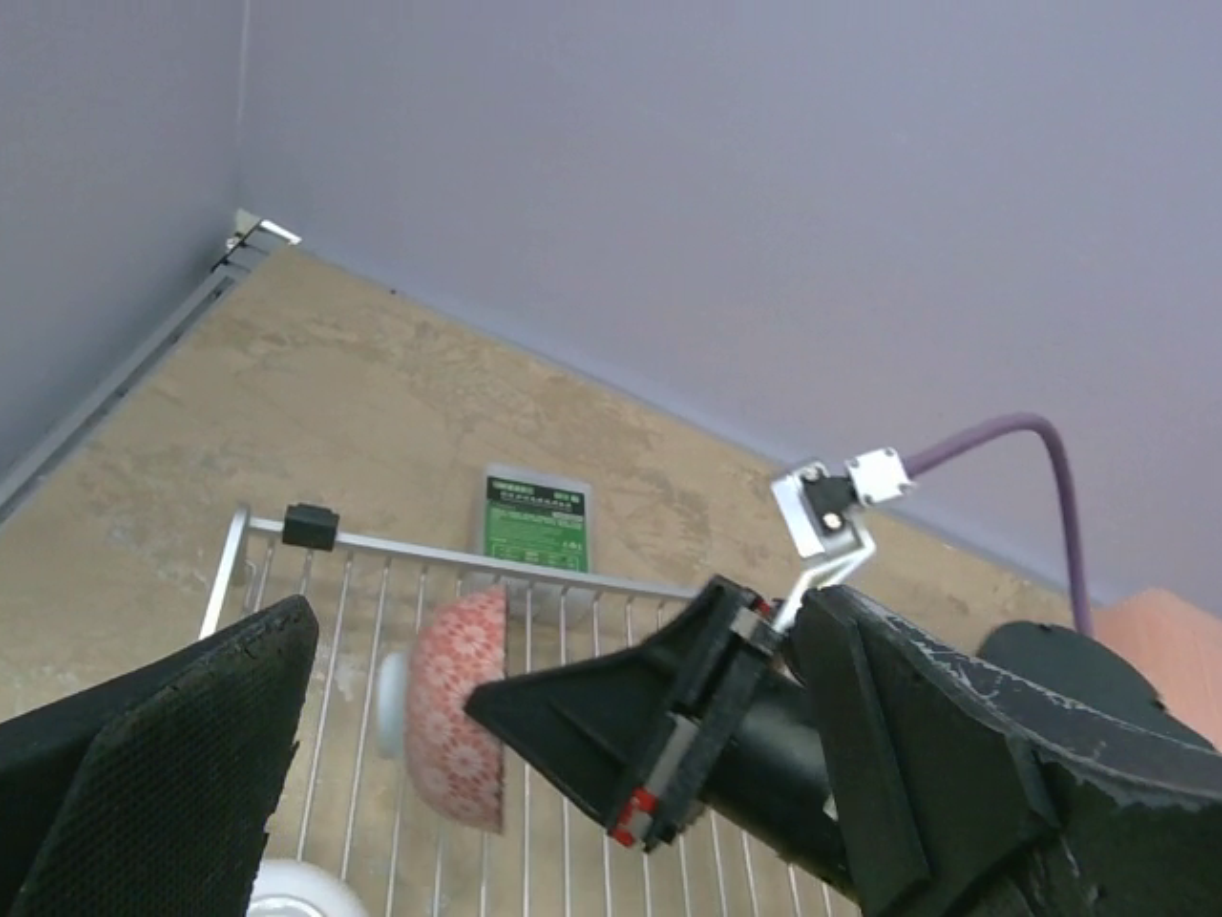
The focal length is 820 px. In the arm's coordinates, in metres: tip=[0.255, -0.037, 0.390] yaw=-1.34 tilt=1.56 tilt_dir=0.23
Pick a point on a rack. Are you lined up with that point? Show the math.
Rack: at (419, 864)
Spot straight below the gripper: below the picture
Error right in the picture ≈ 0.037 m
Error up in the picture ≈ 0.060 m
Picture right, in the arm's axes = (cos(yaw), sin(yaw)) = (cos(-1.34), sin(-1.34)) = (0.229, -0.973)
Picture up, in the arm's axes = (-sin(yaw), cos(yaw)) = (0.973, 0.229)
Move = error right × picture right + error up × picture up = 0.037 × (0.229, -0.973) + 0.060 × (0.973, 0.229) = (0.067, -0.022) m
New position = tip + move = (0.255, -0.037) + (0.067, -0.022) = (0.322, -0.059) m
Length of the move = √(0.067² + (-0.022)²) = 0.071 m
Lined up (within 0.02 m)? 0.071 ≥ 0.02, so no
